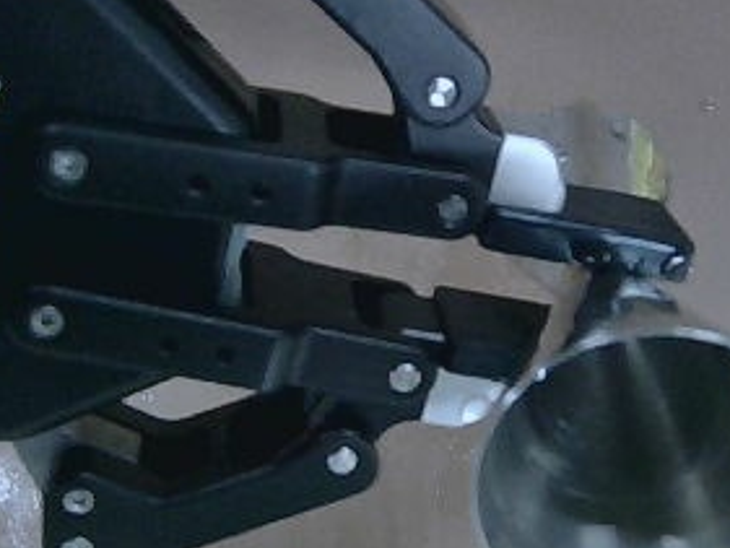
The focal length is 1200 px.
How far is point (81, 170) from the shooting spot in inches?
7.10

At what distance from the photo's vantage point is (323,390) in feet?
0.667

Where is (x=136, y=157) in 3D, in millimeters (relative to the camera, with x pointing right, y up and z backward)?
(-33, 17, -180)

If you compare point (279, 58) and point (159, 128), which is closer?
point (159, 128)

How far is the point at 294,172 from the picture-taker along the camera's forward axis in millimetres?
183

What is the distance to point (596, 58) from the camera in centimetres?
36.9

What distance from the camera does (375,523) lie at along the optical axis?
1.304ft

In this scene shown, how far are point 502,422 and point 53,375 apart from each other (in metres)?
0.077

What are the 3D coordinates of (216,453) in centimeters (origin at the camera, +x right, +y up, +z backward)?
(-2.6, -3.2, -21.8)

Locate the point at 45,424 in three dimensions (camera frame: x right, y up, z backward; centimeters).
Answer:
(-5.3, -2.5, -20.4)

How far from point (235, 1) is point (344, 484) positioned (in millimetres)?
214

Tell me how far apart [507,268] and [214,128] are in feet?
0.689

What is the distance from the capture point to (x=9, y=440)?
206mm

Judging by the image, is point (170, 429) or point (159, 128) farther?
point (170, 429)

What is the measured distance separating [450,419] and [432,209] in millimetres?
44

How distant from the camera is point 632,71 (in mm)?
368

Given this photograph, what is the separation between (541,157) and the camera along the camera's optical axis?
0.196m

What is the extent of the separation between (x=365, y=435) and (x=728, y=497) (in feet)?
0.222

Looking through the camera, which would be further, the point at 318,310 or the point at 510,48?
the point at 510,48

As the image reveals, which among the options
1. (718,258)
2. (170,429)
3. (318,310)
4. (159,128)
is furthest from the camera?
(718,258)

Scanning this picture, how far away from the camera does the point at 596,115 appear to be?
371 millimetres

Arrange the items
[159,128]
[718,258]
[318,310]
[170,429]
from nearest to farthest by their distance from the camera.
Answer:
[159,128]
[318,310]
[170,429]
[718,258]

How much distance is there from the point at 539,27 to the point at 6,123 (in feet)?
0.736
